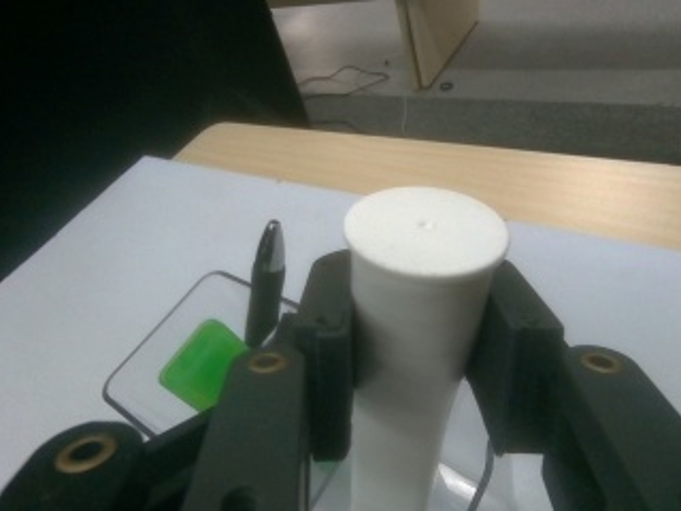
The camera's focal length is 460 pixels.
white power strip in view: 0
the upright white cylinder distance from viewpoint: 0.08 metres
